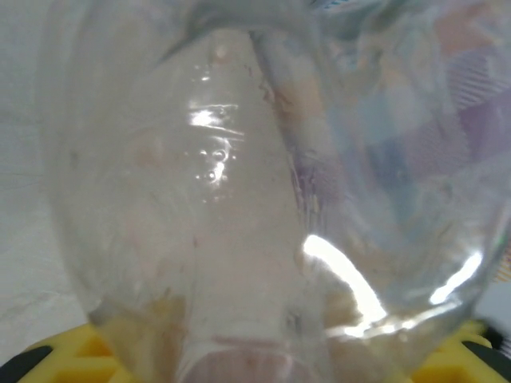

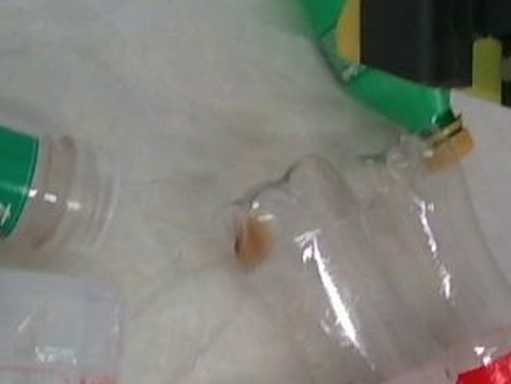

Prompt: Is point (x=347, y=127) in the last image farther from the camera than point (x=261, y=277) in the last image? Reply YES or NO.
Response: YES

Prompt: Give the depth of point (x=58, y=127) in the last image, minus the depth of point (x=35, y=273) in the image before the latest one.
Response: 4.9 cm

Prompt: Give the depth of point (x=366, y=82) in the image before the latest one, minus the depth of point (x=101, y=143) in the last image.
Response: 5.3 cm

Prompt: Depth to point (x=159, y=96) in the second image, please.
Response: 32.4 cm

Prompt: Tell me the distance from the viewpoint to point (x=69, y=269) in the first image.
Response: 26.0 cm

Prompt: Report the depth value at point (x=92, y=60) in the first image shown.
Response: 30.7 cm

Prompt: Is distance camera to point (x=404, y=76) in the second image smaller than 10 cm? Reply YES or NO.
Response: NO

